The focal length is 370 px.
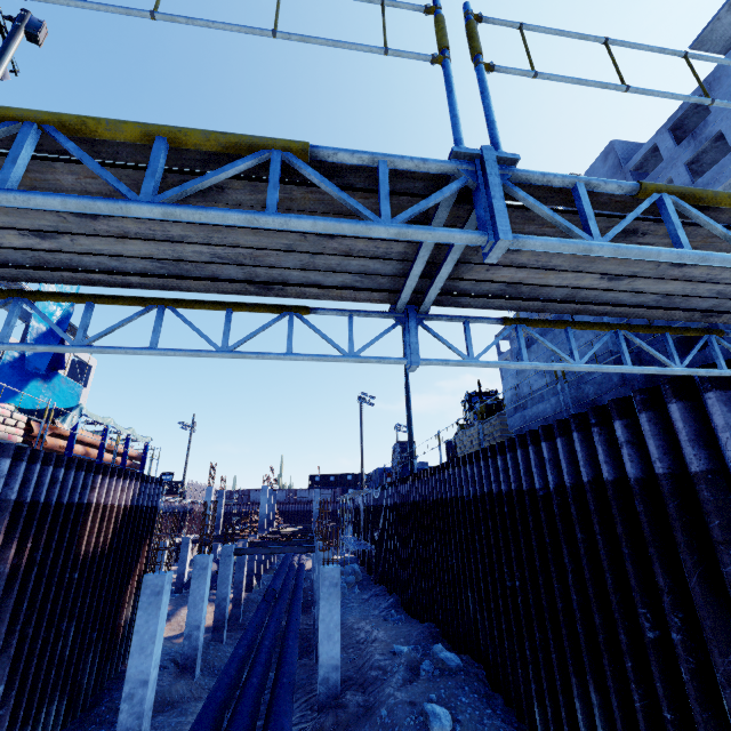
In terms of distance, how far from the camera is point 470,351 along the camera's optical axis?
3.10 m

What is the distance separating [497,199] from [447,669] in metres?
12.4

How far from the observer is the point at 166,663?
47.8 feet

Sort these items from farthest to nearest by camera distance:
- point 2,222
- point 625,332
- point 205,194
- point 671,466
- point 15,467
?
1. point 15,467
2. point 671,466
3. point 625,332
4. point 2,222
5. point 205,194

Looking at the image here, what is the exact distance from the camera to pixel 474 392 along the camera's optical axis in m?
19.4

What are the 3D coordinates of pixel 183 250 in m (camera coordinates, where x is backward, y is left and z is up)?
(-2.44, 1.22, 0.77)

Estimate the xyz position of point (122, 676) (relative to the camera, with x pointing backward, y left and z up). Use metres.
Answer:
(-13.37, 8.88, -11.38)

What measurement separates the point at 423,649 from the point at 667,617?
32.5ft

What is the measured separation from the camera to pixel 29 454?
900 centimetres

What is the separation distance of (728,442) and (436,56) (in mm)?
5183

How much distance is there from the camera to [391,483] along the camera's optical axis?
22.4 m

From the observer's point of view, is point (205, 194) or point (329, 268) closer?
point (205, 194)

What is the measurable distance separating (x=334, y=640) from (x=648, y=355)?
10.7 metres

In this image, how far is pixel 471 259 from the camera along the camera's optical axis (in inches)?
103

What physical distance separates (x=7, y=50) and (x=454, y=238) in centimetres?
1470

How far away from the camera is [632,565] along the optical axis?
5.53 metres

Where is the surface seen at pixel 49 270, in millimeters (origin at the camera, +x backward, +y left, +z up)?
(-2590, 2238, 676)

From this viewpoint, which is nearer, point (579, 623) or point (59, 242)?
point (59, 242)

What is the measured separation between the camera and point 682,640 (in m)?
4.76

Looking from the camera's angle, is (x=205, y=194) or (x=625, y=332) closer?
(x=205, y=194)

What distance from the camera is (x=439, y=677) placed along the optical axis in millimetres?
9695

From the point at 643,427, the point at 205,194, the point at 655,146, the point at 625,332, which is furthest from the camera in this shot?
the point at 655,146

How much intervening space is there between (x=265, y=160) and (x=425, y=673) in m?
12.7
